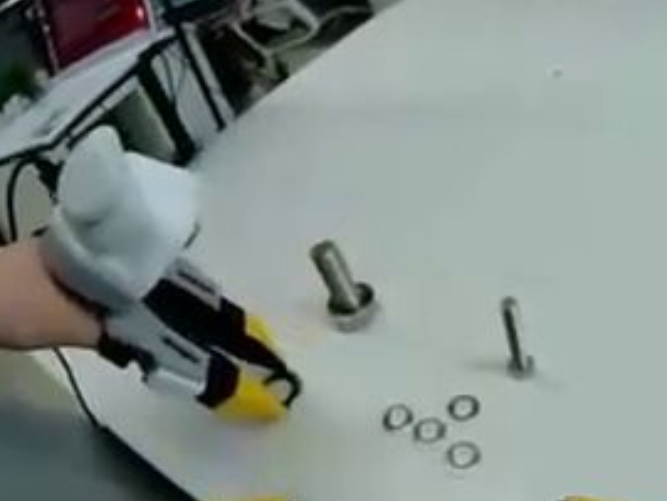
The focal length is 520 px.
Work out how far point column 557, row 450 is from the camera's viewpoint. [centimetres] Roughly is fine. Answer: 24 centimeters
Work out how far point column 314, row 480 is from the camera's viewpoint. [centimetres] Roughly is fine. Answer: 29 centimeters
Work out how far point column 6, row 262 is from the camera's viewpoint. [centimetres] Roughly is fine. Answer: 25 centimeters
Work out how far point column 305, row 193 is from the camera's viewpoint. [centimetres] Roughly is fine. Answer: 55 centimeters
